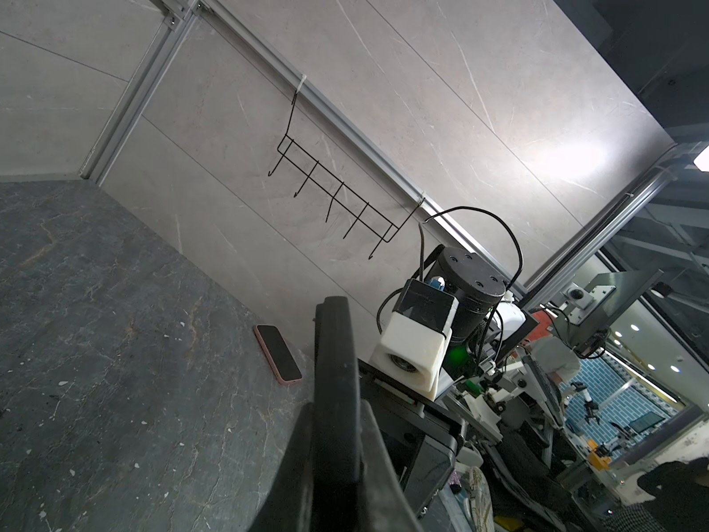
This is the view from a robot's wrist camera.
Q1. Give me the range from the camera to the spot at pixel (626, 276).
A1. 690 millimeters

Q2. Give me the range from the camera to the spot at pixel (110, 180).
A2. 706 millimeters

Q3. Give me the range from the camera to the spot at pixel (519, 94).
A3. 676 millimeters

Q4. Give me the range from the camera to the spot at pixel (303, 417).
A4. 80 millimeters

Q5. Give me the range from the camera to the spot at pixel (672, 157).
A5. 683 millimeters

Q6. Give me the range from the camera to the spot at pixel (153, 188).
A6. 716 millimeters

